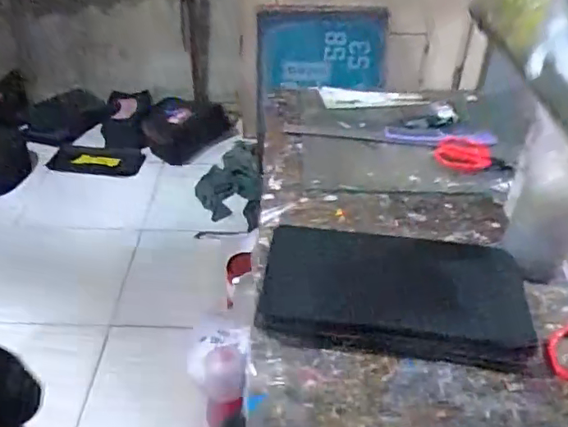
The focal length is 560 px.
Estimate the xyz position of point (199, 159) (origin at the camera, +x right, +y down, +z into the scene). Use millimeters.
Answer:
(-343, -219, 2277)

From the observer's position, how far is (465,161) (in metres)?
0.918

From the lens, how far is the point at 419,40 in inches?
84.31

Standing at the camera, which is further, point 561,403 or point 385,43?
point 385,43

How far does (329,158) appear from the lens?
923 mm

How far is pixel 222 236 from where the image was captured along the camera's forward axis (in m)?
1.861

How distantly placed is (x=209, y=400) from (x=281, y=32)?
4.529 feet

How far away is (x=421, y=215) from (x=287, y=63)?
4.697ft

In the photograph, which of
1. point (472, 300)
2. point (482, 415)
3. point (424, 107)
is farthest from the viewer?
point (424, 107)

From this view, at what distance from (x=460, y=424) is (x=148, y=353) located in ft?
3.244

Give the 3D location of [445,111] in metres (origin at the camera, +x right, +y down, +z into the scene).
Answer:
(0.299, -0.190, 1.039)

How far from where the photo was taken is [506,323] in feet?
1.989

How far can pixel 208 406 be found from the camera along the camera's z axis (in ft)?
3.975

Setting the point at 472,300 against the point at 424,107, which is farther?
the point at 424,107

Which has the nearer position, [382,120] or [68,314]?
[382,120]

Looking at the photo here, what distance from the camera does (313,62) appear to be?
212.2 cm

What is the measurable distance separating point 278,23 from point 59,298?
1.310 metres

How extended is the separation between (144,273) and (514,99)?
132.9cm

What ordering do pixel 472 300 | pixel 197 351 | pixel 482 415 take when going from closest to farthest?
pixel 482 415 < pixel 472 300 < pixel 197 351

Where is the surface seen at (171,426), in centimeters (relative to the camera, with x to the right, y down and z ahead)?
(-24.7, 46.9, 123.7)

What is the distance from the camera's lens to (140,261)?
1.944 m

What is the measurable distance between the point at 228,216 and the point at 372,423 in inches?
58.41

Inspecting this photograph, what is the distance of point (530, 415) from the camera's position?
0.559 m
